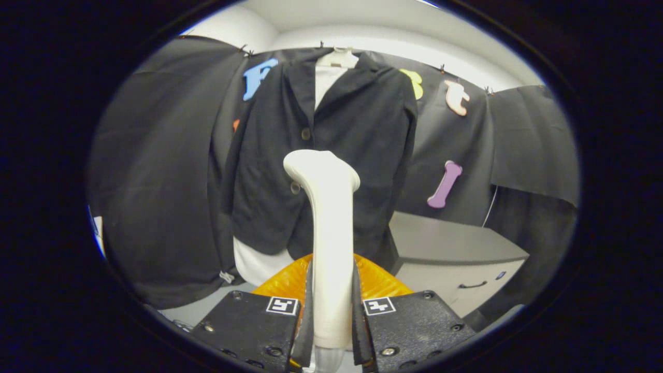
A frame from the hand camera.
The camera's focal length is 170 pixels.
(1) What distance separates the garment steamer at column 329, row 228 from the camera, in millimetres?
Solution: It's roughly 121 millimetres from the lens.
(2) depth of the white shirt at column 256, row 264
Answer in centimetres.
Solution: Roughly 34.4 centimetres.
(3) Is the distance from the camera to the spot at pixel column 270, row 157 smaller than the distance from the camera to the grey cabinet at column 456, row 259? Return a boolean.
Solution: false
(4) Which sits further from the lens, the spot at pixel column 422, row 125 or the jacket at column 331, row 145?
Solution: The spot at pixel column 422, row 125 is further away.
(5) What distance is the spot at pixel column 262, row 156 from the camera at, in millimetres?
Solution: 335 millimetres.
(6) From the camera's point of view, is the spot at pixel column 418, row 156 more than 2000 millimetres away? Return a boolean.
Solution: false
